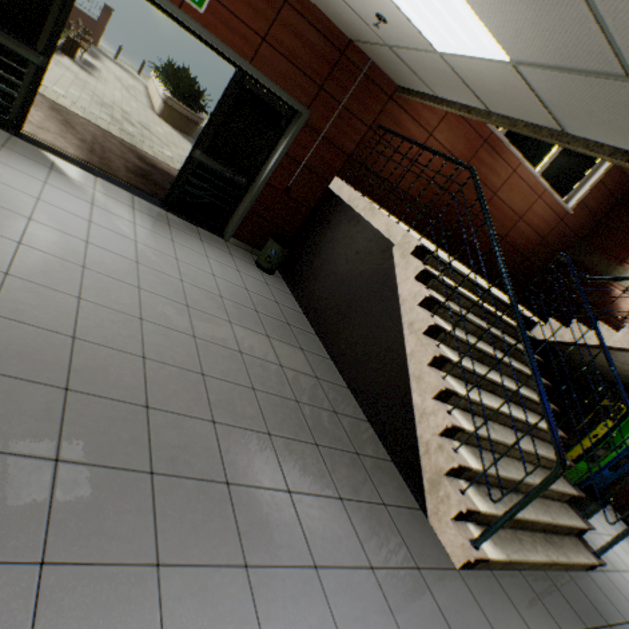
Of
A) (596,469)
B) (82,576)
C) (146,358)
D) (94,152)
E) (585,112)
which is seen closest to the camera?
(82,576)

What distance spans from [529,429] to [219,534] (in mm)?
2527

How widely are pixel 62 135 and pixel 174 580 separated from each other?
243 inches

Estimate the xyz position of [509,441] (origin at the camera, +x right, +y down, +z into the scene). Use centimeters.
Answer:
(198, 129, 460)

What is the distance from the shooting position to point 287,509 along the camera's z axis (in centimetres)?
282

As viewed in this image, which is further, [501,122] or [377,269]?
[377,269]

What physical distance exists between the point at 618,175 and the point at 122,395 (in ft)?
33.7

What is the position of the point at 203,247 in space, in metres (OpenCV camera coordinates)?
(-1.54, -0.93, 5.75)

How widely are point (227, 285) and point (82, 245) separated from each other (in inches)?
70.4

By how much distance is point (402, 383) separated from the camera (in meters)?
4.57

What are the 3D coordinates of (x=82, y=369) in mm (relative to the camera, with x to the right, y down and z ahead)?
(-1482, 343, 2635)

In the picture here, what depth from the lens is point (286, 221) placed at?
6817 mm

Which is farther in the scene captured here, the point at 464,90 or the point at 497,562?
the point at 464,90

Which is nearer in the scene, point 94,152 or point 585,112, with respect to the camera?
point 585,112

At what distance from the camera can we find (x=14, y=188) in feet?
12.6

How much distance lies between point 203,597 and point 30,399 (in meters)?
1.35

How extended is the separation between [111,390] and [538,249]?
926 centimetres

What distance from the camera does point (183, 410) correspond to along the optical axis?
2932 millimetres

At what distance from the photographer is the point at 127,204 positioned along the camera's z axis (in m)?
5.29

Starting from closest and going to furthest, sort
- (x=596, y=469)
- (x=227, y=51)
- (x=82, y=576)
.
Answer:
(x=82, y=576), (x=227, y=51), (x=596, y=469)

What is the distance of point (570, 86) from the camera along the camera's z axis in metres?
3.16

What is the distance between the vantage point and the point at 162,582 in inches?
76.7

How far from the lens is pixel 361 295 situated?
5491mm
